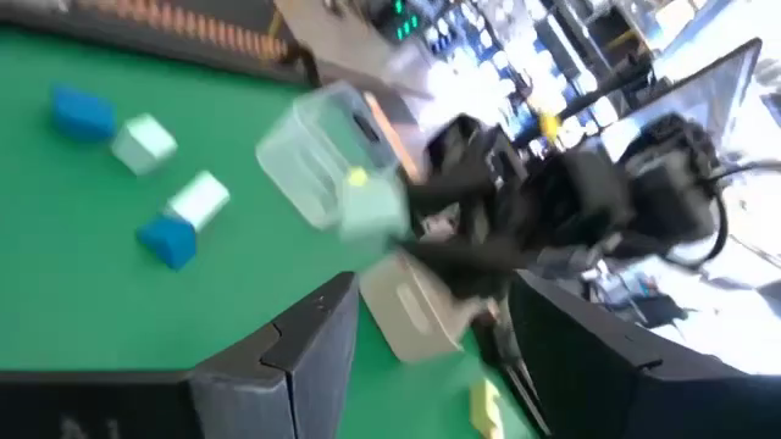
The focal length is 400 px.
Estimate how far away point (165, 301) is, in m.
0.30
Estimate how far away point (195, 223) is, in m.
0.34
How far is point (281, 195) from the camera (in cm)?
46.8
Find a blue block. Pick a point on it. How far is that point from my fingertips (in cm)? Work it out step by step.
Where the fingertips would meet: at (430, 292), depth ~ 11.0 cm
Blue block: at (166, 235), depth ~ 31.2 cm
Ahead = object depth - fingertip depth = 31.2 - 11.0 = 20.2 cm
Right of the fingertips ~ -19.0 cm
Down from the fingertips ~ -0.9 cm
Total distance = sqrt(ahead**2 + right**2 + down**2) = sqrt(20.2**2 + (-19.0)**2 + (-0.9)**2) = 27.7 cm
